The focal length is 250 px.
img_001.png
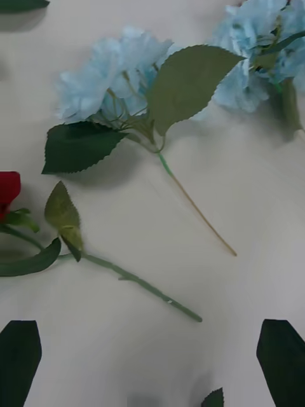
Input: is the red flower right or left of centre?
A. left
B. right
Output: A
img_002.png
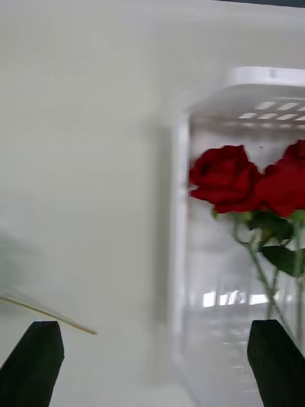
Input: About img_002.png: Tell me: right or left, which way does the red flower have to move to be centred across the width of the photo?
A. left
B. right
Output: A
